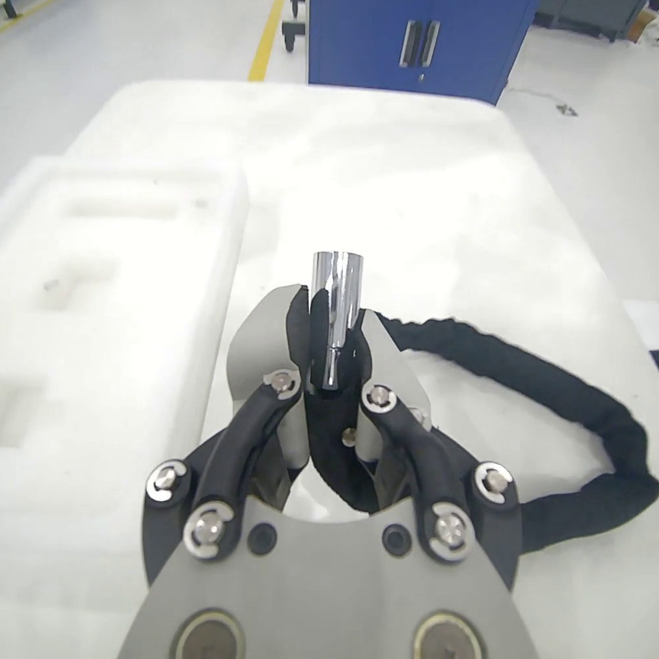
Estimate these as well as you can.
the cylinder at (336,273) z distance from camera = 11 centimetres
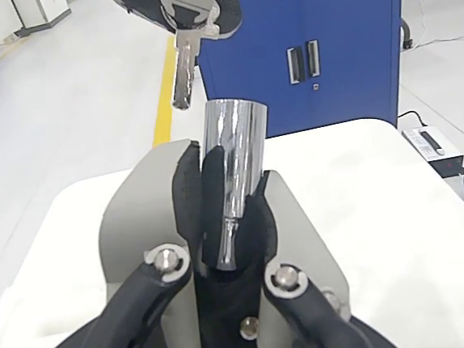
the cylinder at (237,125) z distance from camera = 12 centimetres
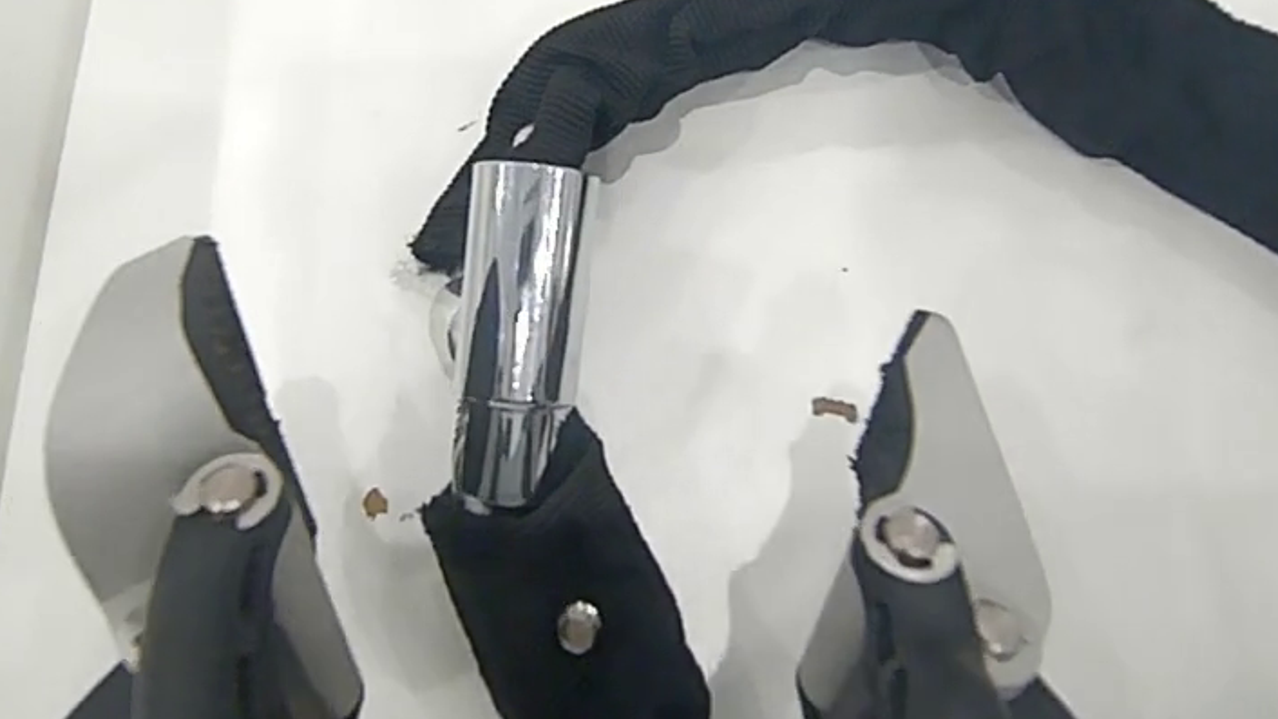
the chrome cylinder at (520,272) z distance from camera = 12 centimetres
